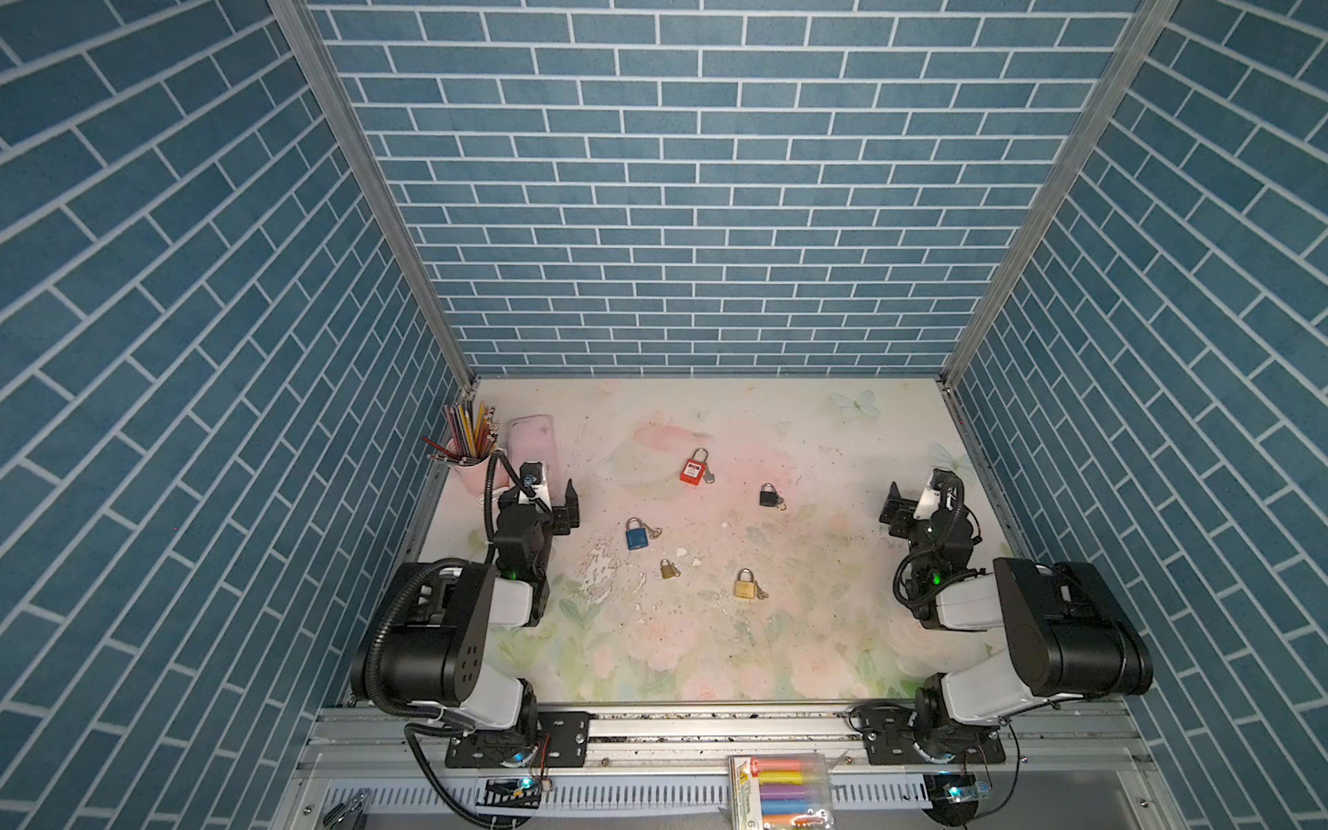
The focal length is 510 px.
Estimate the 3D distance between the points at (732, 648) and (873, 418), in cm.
61.1
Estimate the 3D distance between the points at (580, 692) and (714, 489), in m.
0.438
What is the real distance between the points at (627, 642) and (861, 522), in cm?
48.8
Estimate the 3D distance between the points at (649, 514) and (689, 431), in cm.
21.8
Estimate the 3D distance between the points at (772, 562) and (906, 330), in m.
0.636
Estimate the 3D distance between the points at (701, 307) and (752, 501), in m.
0.432
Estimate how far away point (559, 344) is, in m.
1.206
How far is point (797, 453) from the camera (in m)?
1.090
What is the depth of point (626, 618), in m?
0.860
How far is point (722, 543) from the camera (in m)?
0.953
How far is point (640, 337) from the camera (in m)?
1.188
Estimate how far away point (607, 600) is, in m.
0.881
